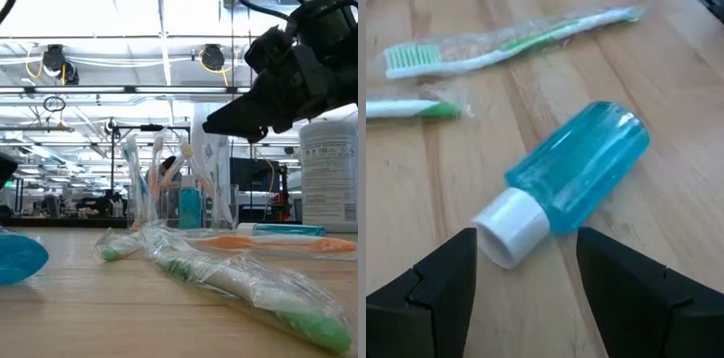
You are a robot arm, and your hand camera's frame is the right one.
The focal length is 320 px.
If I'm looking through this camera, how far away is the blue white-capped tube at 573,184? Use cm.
I'd estimate 12.7 cm.
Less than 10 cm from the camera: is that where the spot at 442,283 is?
Yes
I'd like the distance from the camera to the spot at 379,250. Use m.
Maybe 0.112 m.
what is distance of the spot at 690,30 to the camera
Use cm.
Maybe 25.0 cm.
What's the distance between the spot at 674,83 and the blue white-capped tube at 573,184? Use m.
Looks like 0.121 m.
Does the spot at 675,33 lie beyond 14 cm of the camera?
Yes
